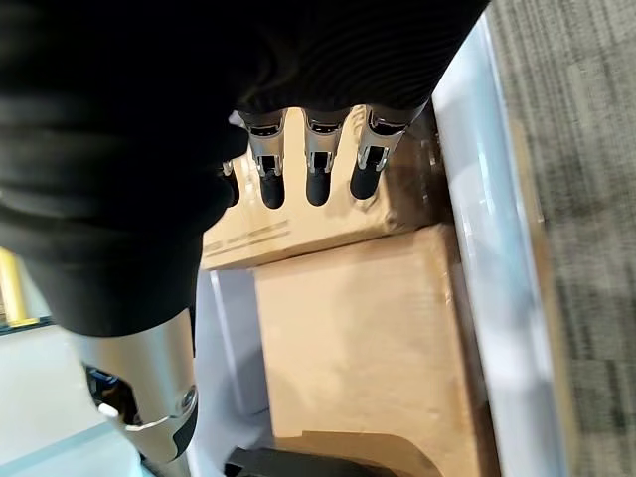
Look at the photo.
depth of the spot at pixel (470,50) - 5.9 inches
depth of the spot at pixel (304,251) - 12.7 inches
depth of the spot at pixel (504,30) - 24.8 inches
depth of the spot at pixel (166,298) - 2.5 inches
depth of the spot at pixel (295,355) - 14.6 inches
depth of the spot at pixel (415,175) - 10.6 inches
